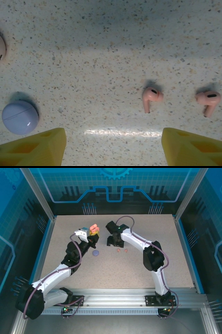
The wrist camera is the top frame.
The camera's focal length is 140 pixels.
(1) Give your best guess for how wide the closed purple case near (x=19, y=117) is.
Solution: 0.046 metres
(2) Estimate depth: the speckled bench near (x=104, y=41).
Solution: 0.158 metres
(3) I'd like the distance from the camera to the closed purple case near (x=19, y=117).
Solution: 0.178 metres
